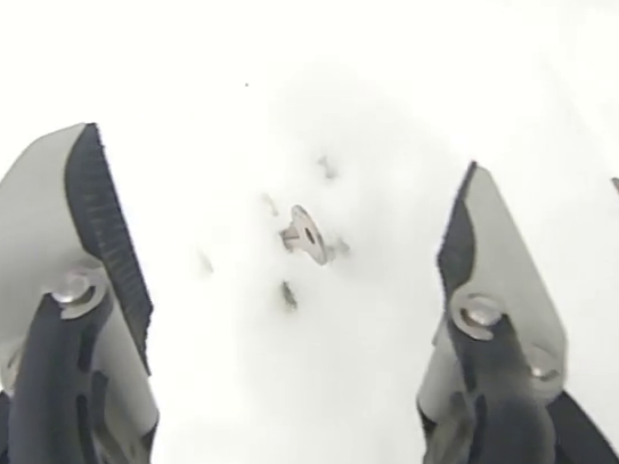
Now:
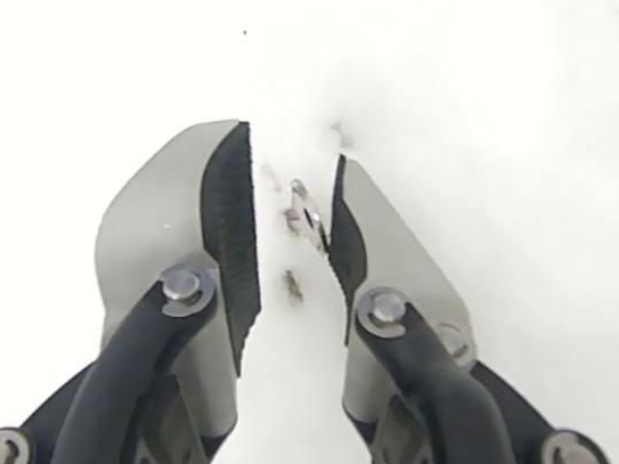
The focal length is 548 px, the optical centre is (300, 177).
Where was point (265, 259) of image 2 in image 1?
[261, 273]
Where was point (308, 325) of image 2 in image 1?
[304, 329]
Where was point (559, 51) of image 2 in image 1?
[501, 98]
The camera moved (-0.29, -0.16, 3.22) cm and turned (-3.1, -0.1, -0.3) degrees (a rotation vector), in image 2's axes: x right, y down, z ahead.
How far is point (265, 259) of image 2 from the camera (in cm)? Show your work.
Same point in image 1: (261, 273)
Lens distortion: small
Corrected for the turn = (261, 273) rotated by (3.1, 0.1, 0.3) degrees = (262, 242)
Disparity in y = 242 - 259 = -17 px
Pixels from centre = 242 - 177 = 65 px
Depth = (focal length * move down - pixels from centre * move ahead) / disparity = (548 * (-0.16) - 65 * 3.22) / (-17) = (-87.68 - 209.3) / (-17) = -296.98 / (-17) = 17.5 cm
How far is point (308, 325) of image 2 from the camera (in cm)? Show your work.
Same point in image 1: (304, 329)
Lens distortion: small
Corrected for the turn = (304, 329) rotated by (3.1, 0.1, 0.3) degrees = (304, 298)
Disparity in y = 298 - 325 = -27 px
Pixels from centre = 298 - 177 = 121 px
Depth = (focal length * move down - pixels from centre * move ahead) / disparity = (548 * (-0.16) - 121 * 3.22) / (-27) = (-87.68 - 389.62) / (-27) = -477.3 / (-27) = 17.7 cm
